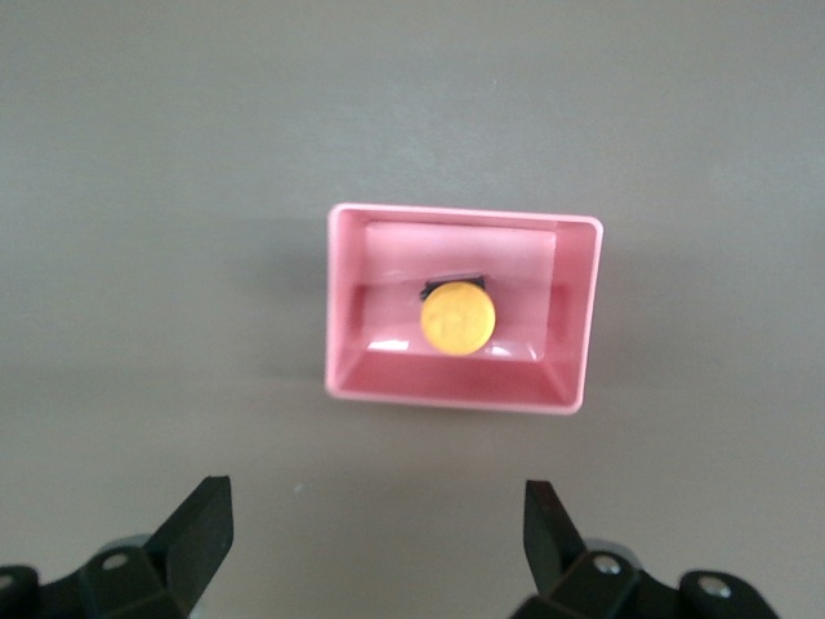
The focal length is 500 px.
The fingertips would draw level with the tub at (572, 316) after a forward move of 140 millimetres.
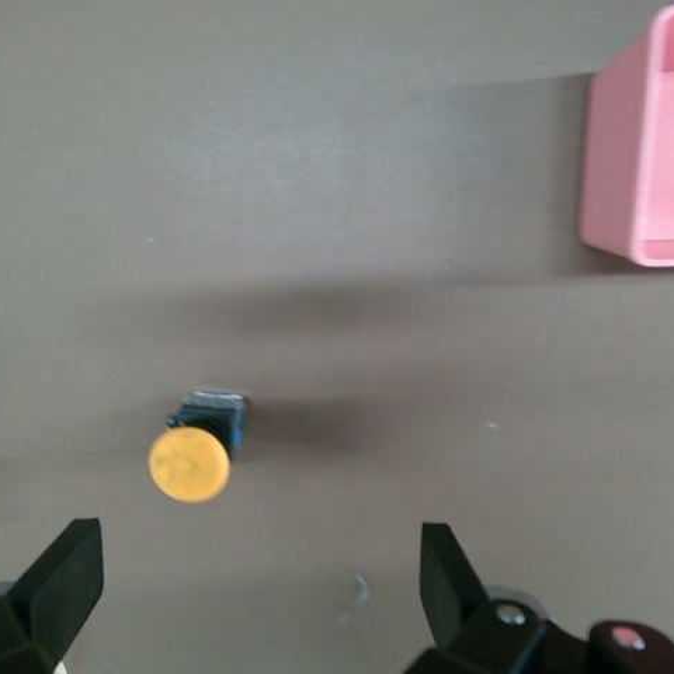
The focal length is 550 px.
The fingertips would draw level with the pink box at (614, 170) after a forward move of 120 millimetres.
